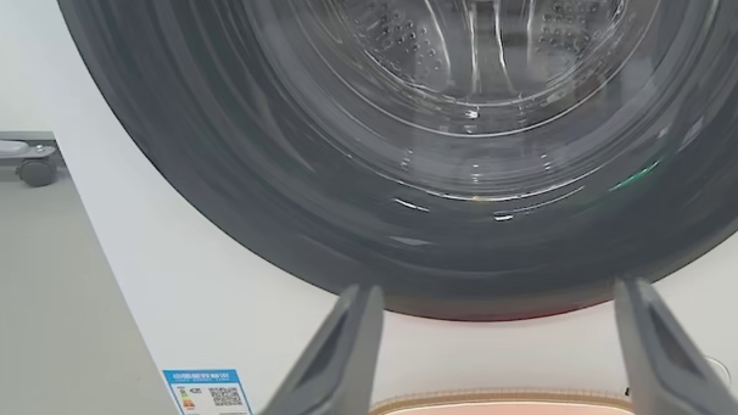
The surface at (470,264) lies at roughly 17.3in from the camera.
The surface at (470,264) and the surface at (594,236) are 3.7in apart.
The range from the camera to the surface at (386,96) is 17.5in.
